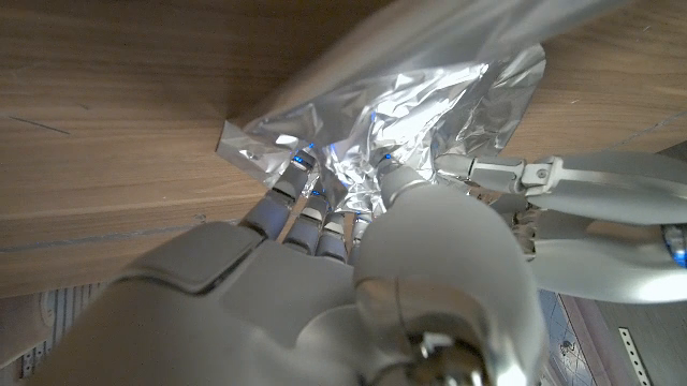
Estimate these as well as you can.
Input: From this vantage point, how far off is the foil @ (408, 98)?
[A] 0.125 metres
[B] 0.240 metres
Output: A
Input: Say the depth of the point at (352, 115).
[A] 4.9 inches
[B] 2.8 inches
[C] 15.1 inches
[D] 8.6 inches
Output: A
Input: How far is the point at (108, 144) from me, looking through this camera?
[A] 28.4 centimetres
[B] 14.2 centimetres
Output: B
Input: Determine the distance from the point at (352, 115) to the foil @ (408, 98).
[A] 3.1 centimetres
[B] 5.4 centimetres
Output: A
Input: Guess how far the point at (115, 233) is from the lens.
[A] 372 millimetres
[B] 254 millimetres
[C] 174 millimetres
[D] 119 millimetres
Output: B
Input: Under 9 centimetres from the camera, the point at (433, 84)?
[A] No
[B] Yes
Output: A
